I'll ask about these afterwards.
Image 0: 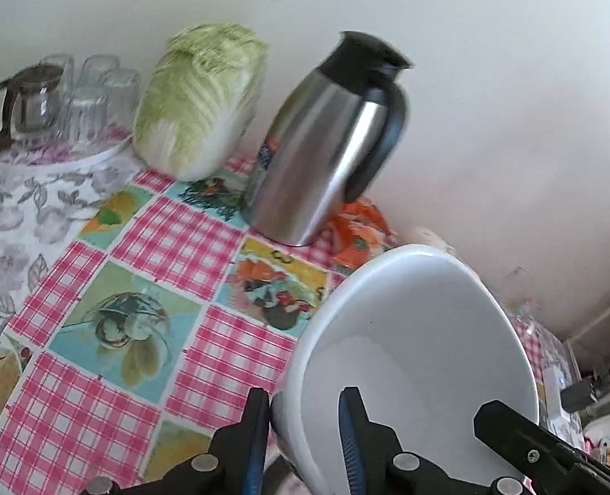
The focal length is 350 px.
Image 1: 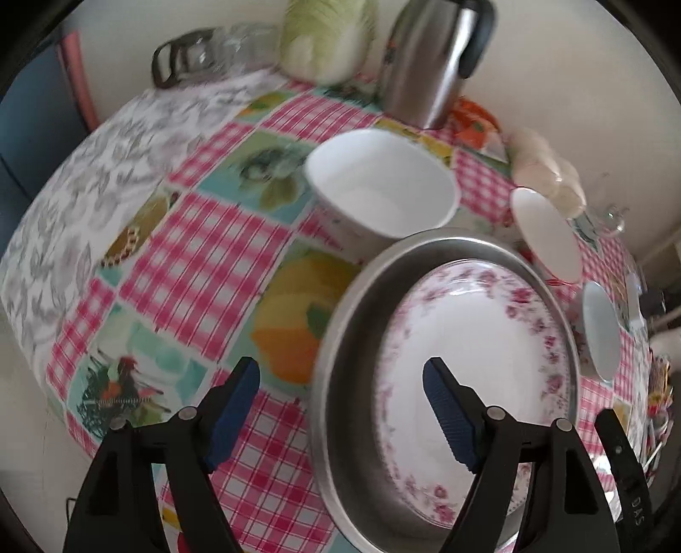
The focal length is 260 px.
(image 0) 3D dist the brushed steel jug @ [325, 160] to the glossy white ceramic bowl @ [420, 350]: 10.6 inches
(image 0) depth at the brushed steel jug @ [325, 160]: 14.8 inches
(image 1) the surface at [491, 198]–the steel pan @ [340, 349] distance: 11.3 inches
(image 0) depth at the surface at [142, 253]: 13.4 inches
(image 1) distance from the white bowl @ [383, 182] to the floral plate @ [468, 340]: 6.2 inches
